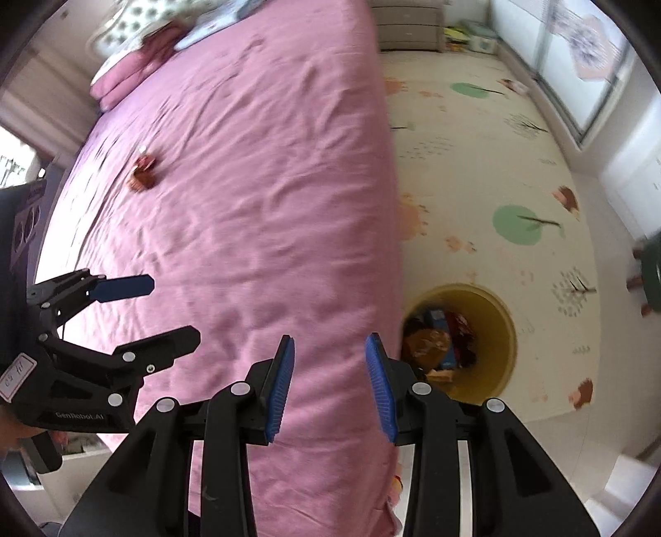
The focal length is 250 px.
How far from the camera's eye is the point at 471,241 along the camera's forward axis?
2.333ft

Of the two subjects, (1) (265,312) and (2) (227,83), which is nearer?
(1) (265,312)

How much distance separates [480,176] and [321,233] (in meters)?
0.788

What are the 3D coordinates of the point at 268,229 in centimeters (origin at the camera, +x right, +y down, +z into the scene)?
(-7.3, -5.9, 29.8)

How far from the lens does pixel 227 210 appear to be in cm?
32.1

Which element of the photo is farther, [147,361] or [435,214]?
[435,214]

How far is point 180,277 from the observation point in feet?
1.034

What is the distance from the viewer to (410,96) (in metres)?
0.894

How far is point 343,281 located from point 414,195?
2.152 feet

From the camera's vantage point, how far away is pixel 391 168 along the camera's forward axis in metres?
0.334

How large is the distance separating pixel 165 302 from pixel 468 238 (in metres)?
0.809

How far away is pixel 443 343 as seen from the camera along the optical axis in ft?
1.878

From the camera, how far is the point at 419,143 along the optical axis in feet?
2.721

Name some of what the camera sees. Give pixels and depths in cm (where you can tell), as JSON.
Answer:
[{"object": "pillows", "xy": [124, 74]}, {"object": "yellow bin", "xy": [502, 326], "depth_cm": 43.3}]

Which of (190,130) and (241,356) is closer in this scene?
(241,356)

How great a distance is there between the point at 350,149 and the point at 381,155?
46 millimetres

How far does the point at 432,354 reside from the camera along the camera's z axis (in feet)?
1.933

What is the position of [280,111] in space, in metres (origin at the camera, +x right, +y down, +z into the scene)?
(-0.081, -0.273, 0.348)
